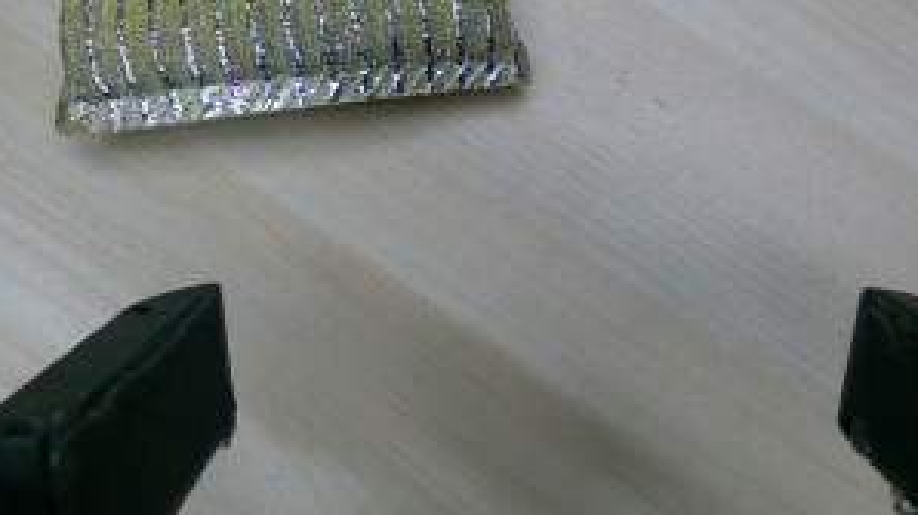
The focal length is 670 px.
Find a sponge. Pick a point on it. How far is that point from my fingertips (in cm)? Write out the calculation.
Where the fingertips would meet: at (526, 306), depth ≈ 11.2 cm
Sponge: at (288, 4), depth ≈ 14.3 cm
Forward = object depth - fingertip depth = 14.3 - 11.2 = 3.1 cm
Right of the fingertips ≈ -4.9 cm
Down from the fingertips ≈ -6.3 cm
Total distance = sqrt(forward^2 + right^2 + down^2) = sqrt(3.1^2 + (-4.9)^2 + (-6.3)^2) = 8.6 cm
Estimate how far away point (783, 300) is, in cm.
14.5
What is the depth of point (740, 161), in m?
0.15
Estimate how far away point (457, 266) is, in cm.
14.5
